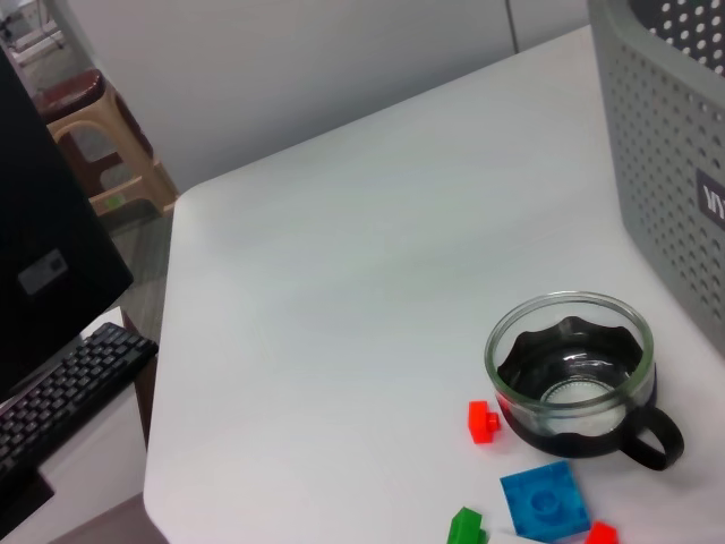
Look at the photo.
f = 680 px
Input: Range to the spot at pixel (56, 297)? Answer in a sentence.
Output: The range from the camera to the spot at pixel (56, 297) is 748 mm.
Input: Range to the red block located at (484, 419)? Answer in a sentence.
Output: The range from the camera to the red block located at (484, 419) is 345 mm.
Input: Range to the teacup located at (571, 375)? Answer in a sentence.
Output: The range from the camera to the teacup located at (571, 375) is 358 mm.
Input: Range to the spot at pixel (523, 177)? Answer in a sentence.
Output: The range from the camera to the spot at pixel (523, 177) is 517 mm.
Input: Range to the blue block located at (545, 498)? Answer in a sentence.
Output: The range from the camera to the blue block located at (545, 498) is 305 mm.
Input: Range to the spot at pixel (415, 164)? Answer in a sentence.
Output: The range from the camera to the spot at pixel (415, 164) is 589 mm.
